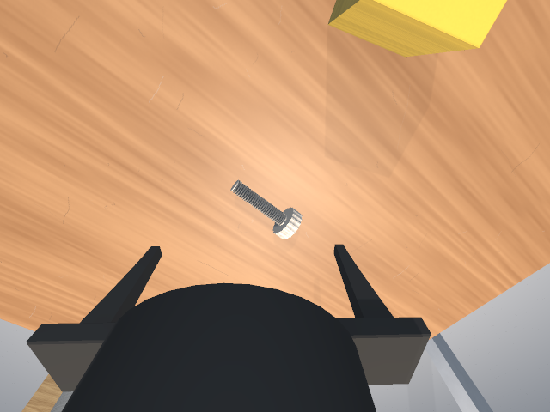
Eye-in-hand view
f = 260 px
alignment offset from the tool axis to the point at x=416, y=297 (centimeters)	12.5 right, 8.9 down
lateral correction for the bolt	right
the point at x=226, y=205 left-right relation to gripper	left
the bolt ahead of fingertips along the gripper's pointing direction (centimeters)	3.6
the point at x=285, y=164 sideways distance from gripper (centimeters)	1.9 right
